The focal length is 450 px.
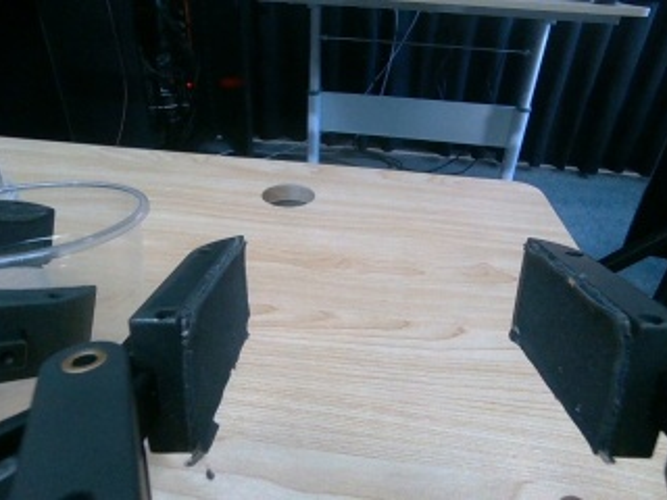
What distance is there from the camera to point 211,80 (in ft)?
6.595

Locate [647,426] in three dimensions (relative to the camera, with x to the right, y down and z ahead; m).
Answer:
(0.046, 0.026, 0.065)

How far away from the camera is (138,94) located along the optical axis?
59.77 inches

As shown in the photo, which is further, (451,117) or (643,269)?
(451,117)

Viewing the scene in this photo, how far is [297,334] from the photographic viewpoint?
10.55 inches

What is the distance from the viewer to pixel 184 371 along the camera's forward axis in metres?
0.074

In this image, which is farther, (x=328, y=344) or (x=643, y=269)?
(x=643, y=269)

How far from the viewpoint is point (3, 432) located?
0.066m

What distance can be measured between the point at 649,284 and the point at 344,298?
1.398 m

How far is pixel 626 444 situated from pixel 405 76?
83.51 inches

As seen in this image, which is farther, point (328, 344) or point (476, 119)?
point (476, 119)

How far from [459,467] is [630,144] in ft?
7.509

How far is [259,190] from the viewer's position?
1.426ft

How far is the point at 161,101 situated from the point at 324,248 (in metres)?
1.679

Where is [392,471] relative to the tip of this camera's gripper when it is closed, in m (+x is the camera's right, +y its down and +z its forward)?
(0.016, 0.090, 0.084)

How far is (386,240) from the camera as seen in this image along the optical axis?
36.5 cm

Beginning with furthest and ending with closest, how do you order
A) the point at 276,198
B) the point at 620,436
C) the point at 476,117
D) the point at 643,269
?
the point at 476,117 → the point at 643,269 → the point at 276,198 → the point at 620,436

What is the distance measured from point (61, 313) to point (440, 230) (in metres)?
0.312

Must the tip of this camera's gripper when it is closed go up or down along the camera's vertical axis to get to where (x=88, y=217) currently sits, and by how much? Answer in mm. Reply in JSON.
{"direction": "up", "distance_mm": 19}

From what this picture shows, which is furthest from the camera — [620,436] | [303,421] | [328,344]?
[328,344]

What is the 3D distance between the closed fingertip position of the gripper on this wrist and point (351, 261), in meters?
0.225

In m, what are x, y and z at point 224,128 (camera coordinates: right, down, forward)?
(-0.507, -0.565, 2.101)

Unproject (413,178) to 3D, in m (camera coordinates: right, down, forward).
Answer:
(0.084, -0.075, 0.475)

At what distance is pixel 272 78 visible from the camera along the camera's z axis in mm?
2137

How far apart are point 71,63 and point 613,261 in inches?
68.25

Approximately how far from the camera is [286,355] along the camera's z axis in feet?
0.832

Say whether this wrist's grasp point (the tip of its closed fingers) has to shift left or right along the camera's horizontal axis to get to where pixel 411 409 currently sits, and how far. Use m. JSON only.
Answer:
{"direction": "right", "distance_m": 0.029}
